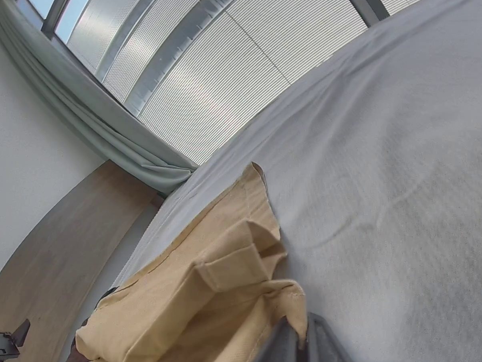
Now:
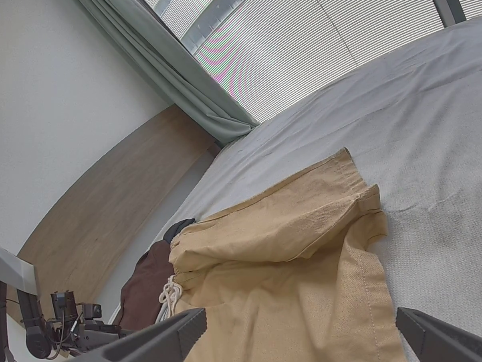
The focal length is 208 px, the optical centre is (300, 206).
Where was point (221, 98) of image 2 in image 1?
[155, 145]
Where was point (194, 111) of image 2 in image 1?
[129, 163]
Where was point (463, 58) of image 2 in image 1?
[391, 36]
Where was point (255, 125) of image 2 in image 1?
[195, 168]
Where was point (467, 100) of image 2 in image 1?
[404, 59]
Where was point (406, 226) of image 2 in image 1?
[334, 278]
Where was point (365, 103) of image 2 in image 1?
[288, 111]
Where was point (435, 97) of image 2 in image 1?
[363, 74]
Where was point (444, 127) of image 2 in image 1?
[379, 93]
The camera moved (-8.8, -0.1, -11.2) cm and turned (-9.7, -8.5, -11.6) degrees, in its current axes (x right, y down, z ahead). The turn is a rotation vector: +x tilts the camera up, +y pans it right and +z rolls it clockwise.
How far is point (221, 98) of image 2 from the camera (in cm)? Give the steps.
Match in image 1: (155, 145)
Lens distortion: too large to triangulate
Depth by eye ≈ 114.7 cm
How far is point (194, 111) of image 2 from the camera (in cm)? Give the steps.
Match in image 1: (129, 163)
Lens distortion: too large to triangulate
Depth by eye ≈ 114.9 cm
